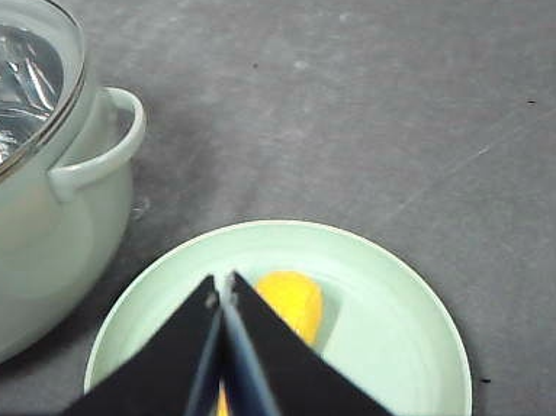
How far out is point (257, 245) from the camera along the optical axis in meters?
0.417

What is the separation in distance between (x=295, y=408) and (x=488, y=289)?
1.135 ft

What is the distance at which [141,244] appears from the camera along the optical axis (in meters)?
0.445

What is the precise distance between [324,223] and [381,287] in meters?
0.070

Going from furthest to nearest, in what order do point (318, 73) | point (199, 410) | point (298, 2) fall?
1. point (298, 2)
2. point (318, 73)
3. point (199, 410)

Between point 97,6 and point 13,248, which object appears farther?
point 97,6

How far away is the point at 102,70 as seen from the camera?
589 mm

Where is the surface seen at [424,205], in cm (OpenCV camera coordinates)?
(9.9, -0.2, 45.3)

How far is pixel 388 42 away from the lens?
582mm

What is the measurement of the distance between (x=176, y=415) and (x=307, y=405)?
0.016 meters

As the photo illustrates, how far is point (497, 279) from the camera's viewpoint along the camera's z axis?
0.410 metres

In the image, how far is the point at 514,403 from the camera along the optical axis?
0.359m

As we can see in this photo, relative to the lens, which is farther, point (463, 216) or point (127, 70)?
point (127, 70)

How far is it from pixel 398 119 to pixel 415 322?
0.189 m

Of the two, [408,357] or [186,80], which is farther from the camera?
[186,80]

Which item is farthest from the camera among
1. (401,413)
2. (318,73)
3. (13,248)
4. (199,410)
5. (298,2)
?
(298,2)

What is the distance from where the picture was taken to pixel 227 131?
51.9cm

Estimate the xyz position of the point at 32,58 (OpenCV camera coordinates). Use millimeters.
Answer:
(-161, -98, 413)

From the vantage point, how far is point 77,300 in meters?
0.386

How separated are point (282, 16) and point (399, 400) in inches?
15.56

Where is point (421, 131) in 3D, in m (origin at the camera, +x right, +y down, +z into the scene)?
(0.108, -0.058, 0.502)

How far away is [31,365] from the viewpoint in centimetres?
38.8

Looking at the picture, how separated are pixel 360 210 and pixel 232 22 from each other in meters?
0.270
